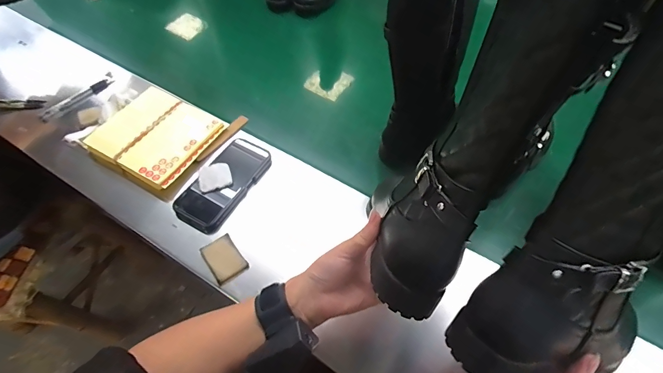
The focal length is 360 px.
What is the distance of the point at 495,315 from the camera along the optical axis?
0.871 ft

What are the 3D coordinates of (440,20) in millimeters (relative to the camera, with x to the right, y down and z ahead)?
(131, -200, 432)

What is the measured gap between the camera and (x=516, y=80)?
0.21 meters

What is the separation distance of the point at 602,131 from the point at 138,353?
1.483 feet

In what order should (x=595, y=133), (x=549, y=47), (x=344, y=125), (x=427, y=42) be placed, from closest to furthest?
1. (x=549, y=47)
2. (x=595, y=133)
3. (x=427, y=42)
4. (x=344, y=125)

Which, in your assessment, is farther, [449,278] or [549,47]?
[449,278]

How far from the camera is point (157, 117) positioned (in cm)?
62.7

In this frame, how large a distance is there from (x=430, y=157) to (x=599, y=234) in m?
0.13

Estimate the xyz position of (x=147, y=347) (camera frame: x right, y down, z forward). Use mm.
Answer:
(-197, 172, 382)

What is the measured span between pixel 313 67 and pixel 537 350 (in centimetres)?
113.1

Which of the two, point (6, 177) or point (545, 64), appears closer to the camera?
point (545, 64)

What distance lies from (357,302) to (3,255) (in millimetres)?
835

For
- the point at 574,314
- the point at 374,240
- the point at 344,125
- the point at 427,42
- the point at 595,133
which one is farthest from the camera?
the point at 344,125

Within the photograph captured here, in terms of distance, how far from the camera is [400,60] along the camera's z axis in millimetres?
492

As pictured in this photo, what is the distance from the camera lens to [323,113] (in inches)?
53.65

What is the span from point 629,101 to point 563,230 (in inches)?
3.37

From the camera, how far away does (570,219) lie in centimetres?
23.4

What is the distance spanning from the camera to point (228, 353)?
36.8 cm

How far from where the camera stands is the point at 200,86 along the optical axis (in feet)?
5.64

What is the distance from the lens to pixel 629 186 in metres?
0.22

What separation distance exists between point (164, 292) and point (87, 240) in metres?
0.32

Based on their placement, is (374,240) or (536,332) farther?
(374,240)

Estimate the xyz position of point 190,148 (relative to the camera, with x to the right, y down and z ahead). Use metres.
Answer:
(-0.235, -0.064, 0.593)
